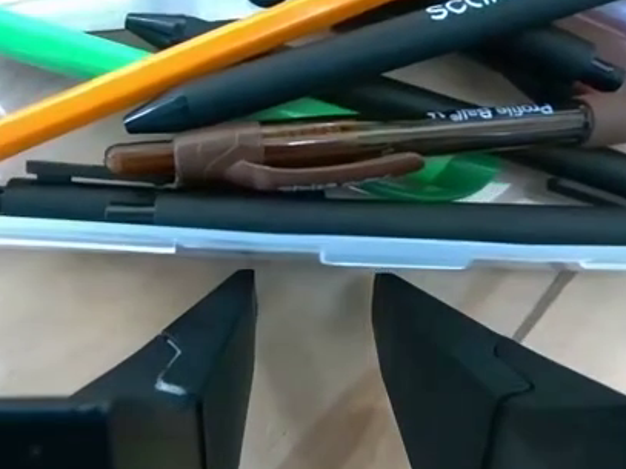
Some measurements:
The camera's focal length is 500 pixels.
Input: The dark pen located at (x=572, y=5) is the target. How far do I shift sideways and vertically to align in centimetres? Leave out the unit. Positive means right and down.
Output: 4.3, -5.9
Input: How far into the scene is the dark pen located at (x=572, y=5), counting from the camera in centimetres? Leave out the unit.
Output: 8.6
